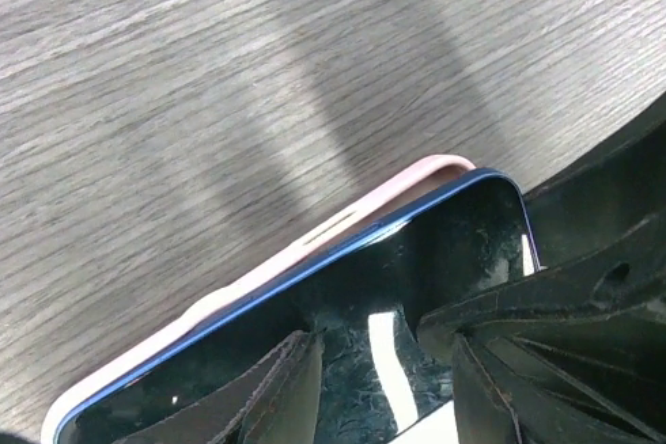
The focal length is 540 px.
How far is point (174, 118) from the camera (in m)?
0.141
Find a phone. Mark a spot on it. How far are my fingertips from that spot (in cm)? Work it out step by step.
Where the fingertips would meet: at (383, 345), depth ~ 14.9 cm
Phone: at (431, 171), depth ~ 17.9 cm
Forward = object depth - fingertip depth = 17.9 - 14.9 = 3.0 cm
Right of the fingertips ~ 1.5 cm
Down from the fingertips ~ -5.4 cm
Distance = sqrt(forward**2 + right**2 + down**2) = sqrt(3.0**2 + 1.5**2 + (-5.4)**2) = 6.4 cm
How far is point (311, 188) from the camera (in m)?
0.163
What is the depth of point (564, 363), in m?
0.130
